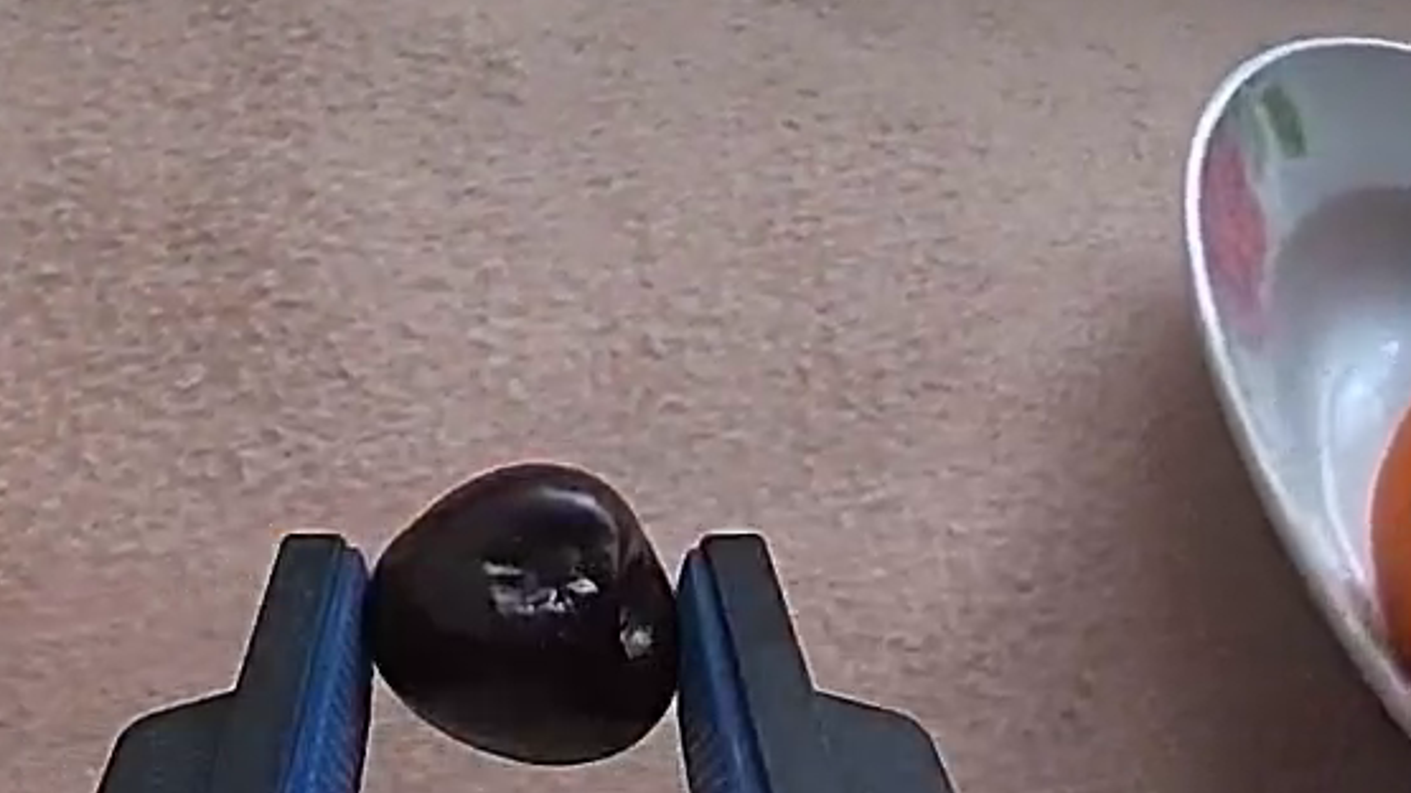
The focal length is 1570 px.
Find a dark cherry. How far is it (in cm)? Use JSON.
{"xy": [524, 616], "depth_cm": 11.1}
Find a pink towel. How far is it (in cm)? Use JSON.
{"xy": [100, 120], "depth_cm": 21.6}
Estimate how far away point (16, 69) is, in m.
0.218
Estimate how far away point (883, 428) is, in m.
0.214
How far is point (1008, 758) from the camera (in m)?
0.181
